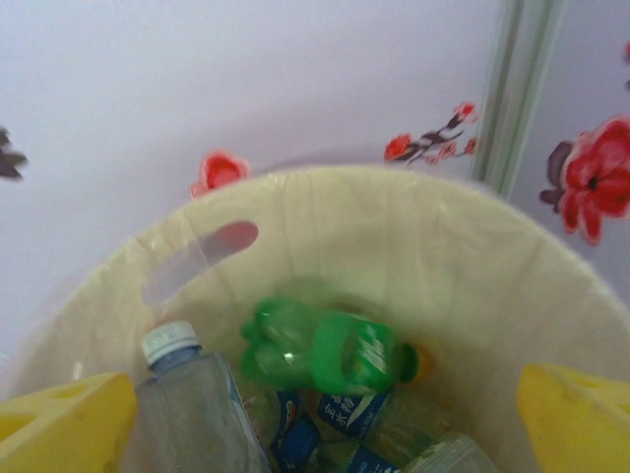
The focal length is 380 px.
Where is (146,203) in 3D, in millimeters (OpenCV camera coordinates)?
(-147, -29, 327)

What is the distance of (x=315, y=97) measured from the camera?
12.50 inches

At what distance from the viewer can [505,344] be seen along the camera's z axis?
0.241 metres

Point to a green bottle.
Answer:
(330,349)

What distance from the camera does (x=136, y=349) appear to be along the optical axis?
0.785 feet

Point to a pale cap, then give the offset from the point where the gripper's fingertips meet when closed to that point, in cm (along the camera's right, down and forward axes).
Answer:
[170,341], offset (-9.4, 2.9, 14.6)

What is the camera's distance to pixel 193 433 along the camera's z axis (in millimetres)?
207

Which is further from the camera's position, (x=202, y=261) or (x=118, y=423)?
(x=202, y=261)

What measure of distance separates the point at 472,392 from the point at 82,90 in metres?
0.355

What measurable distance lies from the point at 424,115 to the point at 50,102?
0.305 m

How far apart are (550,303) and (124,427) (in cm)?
19.3

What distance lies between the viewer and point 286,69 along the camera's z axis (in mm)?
296

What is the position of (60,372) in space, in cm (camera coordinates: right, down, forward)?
(-12.5, 6.6, 18.4)

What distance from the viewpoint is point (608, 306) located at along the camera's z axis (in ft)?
0.512

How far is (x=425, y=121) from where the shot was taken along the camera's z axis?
0.372 meters

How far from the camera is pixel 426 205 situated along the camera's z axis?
25.1 cm

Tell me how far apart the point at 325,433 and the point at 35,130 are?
318 mm

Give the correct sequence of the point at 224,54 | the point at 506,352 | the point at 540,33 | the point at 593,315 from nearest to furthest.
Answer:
the point at 593,315, the point at 506,352, the point at 224,54, the point at 540,33

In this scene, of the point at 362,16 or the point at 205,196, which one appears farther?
the point at 362,16
